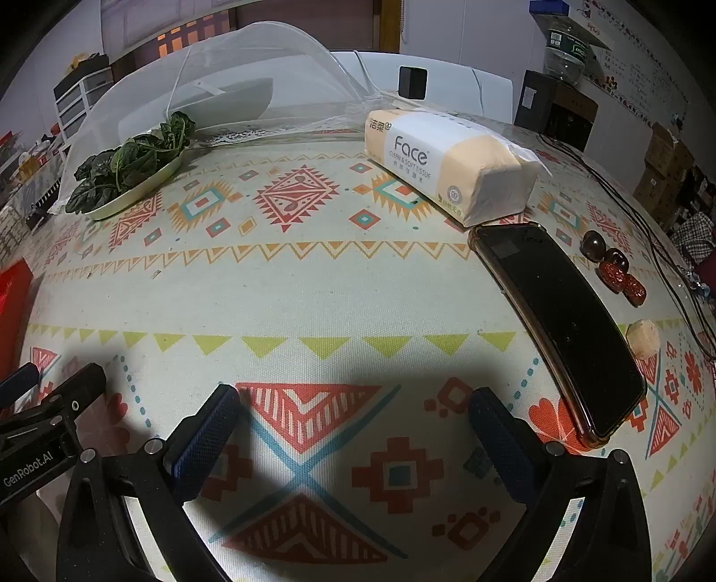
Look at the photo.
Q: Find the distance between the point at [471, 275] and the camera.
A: around 0.158 m
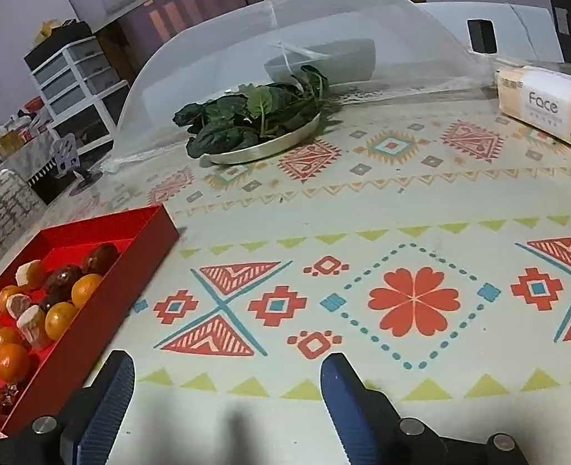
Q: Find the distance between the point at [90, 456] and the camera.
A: around 0.061 m
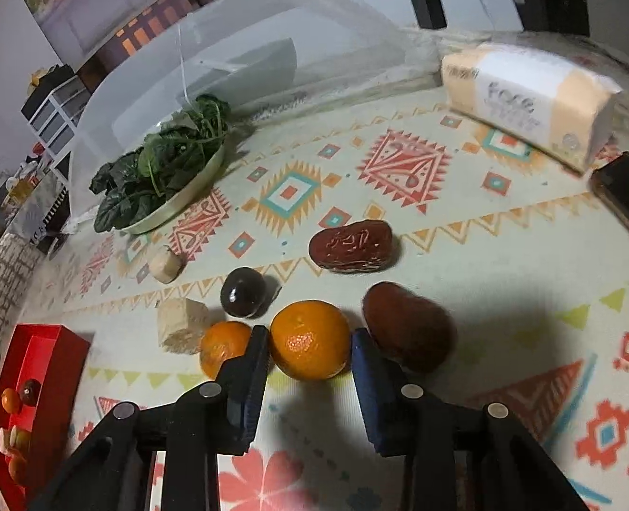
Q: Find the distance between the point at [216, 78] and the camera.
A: around 0.298 m
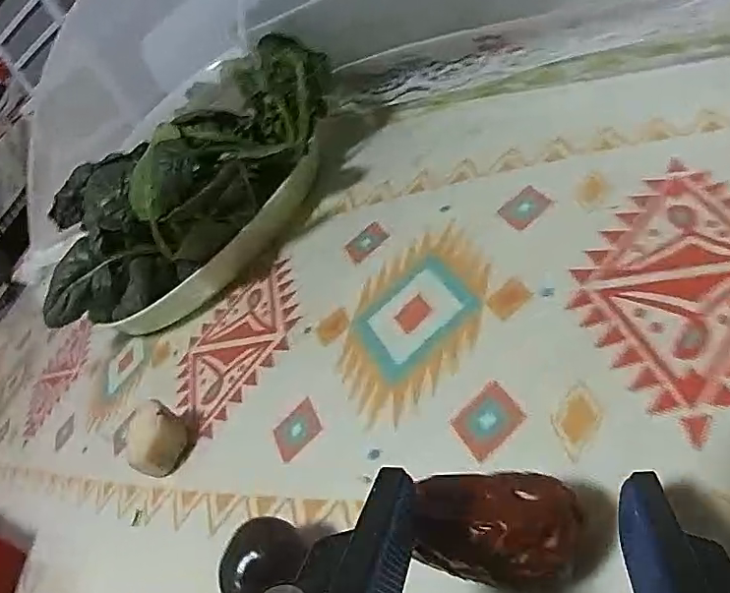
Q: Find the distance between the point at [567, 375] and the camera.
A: around 0.156 m
